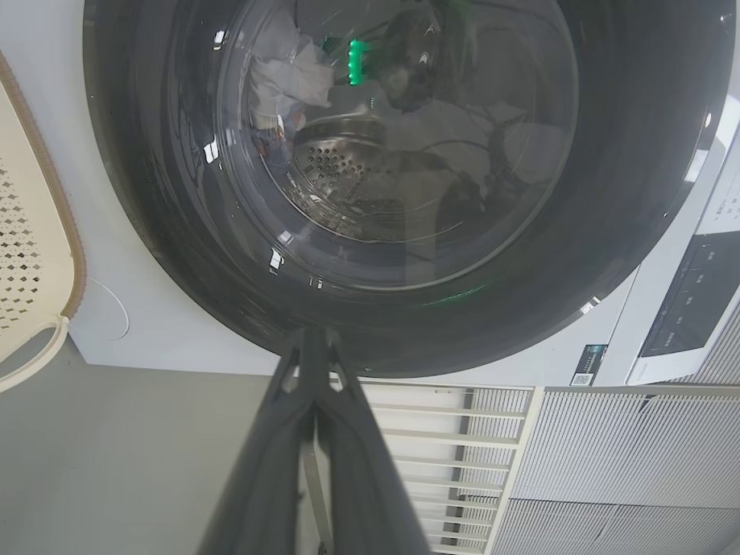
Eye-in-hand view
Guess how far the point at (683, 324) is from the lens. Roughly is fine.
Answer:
43 cm
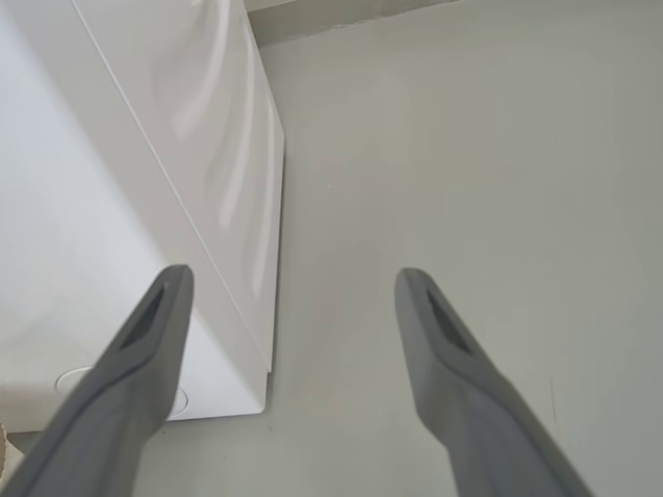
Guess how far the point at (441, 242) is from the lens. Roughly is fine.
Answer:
52 cm
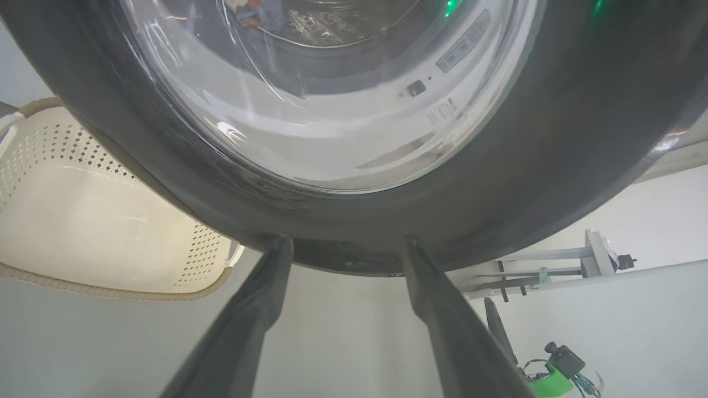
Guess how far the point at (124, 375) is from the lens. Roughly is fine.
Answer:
36 cm
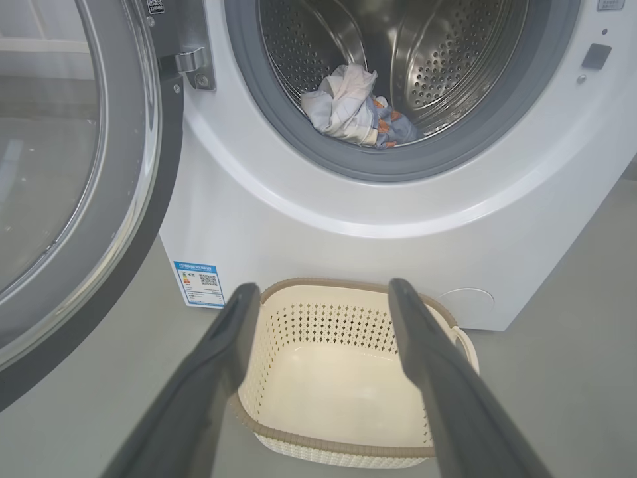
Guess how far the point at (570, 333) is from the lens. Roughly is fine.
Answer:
57 cm
